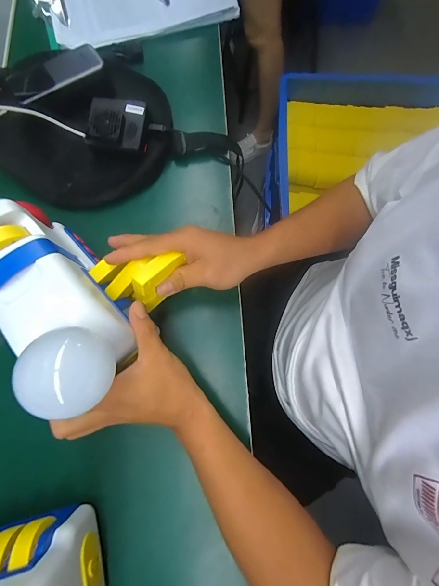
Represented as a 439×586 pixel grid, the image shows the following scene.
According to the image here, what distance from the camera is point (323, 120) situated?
0.69 m

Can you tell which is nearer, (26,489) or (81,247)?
(81,247)

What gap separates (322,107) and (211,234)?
2.064 feet

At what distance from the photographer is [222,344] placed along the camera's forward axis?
1.401 feet

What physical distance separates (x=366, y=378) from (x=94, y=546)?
0.33 meters

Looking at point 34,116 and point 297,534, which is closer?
point 297,534

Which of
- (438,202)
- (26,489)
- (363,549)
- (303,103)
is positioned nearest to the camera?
(438,202)

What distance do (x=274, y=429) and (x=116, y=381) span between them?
31.7cm

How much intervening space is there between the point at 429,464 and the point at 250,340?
32.2 cm

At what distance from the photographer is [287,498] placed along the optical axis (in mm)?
320

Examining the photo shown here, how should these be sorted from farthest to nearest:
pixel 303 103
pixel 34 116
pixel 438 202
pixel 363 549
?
1. pixel 303 103
2. pixel 34 116
3. pixel 363 549
4. pixel 438 202

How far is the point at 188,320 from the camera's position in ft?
1.38

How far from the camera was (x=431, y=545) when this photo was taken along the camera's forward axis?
0.740ft

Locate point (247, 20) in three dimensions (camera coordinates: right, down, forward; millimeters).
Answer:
(81, -790, 790)

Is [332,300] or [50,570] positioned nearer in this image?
[50,570]

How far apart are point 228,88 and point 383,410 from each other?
1157mm

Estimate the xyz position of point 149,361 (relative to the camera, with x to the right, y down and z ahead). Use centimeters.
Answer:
(-6.9, 6.6, 29.7)

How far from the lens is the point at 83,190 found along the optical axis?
0.42 meters

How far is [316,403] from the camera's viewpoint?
0.38 metres

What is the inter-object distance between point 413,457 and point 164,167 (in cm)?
44.5

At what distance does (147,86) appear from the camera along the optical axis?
434 millimetres

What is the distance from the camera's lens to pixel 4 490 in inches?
15.86

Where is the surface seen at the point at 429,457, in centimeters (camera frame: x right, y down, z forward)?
(16.0, 12.4, 22.3)
